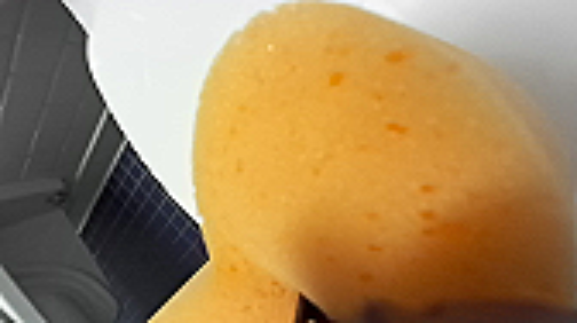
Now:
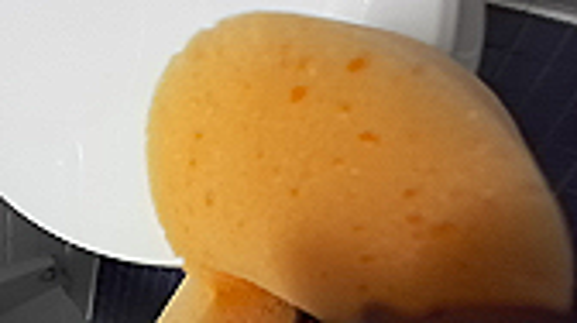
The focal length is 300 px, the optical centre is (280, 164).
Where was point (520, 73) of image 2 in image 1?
out of view
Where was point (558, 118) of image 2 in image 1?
out of view
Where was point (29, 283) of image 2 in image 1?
[36, 202]
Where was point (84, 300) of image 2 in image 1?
[76, 223]
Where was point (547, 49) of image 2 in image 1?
out of view
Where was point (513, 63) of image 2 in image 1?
out of view
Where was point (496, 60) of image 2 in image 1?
out of view
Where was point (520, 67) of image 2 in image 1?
out of view
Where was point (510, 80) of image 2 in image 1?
out of view
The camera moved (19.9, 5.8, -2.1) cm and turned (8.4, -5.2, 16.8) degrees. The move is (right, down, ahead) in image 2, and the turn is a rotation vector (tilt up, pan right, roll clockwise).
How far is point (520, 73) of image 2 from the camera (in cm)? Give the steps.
Match in image 1: out of view, so can't triangulate
Depth ≈ 43.9 cm
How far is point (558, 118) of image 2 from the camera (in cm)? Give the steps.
Match in image 1: out of view, so can't triangulate
Depth ≈ 43.0 cm
